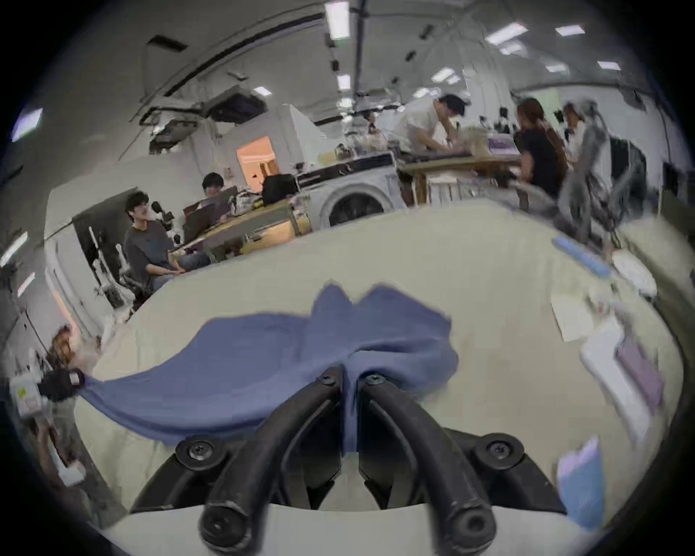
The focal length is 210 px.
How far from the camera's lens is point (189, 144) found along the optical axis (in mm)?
3870

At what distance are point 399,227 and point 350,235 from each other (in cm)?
18.9

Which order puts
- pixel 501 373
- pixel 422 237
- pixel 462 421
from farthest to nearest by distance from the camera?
pixel 422 237 → pixel 501 373 → pixel 462 421

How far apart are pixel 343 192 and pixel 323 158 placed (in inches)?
241.43

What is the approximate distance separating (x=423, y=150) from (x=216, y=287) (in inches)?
69.01

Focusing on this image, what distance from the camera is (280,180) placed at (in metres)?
1.061

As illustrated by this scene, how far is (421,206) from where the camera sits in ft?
2.922

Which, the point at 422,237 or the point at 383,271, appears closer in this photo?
the point at 383,271

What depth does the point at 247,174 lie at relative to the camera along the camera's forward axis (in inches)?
203.52

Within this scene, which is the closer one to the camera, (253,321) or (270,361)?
(270,361)

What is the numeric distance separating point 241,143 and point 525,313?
6805mm

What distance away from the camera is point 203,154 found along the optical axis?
13.620 feet

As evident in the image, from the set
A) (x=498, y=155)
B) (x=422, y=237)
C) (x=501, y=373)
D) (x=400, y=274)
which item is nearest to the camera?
(x=501, y=373)

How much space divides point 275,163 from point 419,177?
549.3 cm

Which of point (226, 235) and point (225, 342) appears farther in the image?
point (226, 235)

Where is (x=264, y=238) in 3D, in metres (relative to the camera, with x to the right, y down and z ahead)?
(-0.722, -0.346, 1.690)

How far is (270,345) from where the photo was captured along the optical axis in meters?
0.304

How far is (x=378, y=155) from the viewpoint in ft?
3.364

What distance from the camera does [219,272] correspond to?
34.67 inches

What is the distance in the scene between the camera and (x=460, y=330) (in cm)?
27.8

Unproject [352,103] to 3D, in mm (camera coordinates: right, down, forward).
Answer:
(203, -6486, 5835)

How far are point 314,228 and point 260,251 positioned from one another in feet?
1.340

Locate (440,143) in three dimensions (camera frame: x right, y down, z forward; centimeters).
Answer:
(76.0, -109.9, 133.0)
